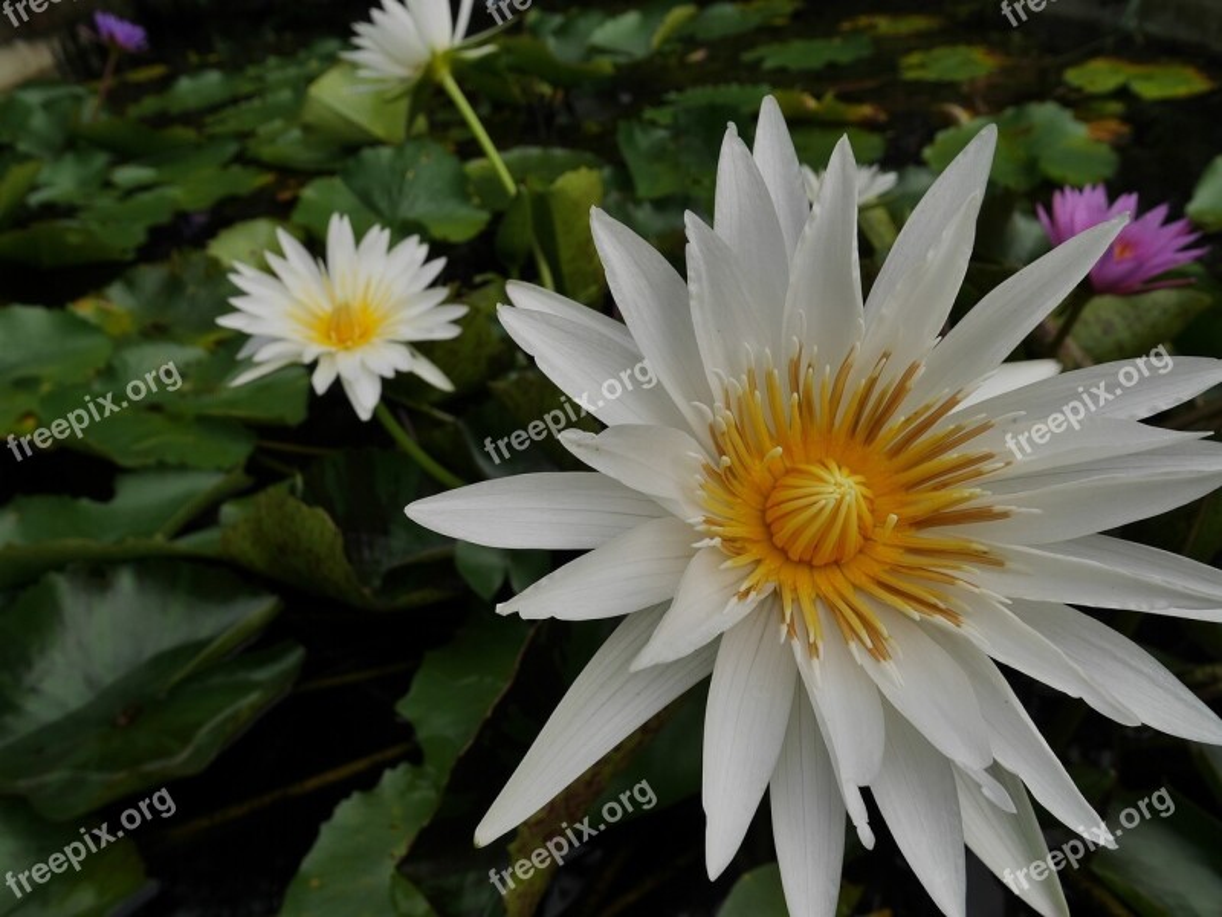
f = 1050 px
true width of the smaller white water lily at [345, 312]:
0.109 m
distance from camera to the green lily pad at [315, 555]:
0.421 m
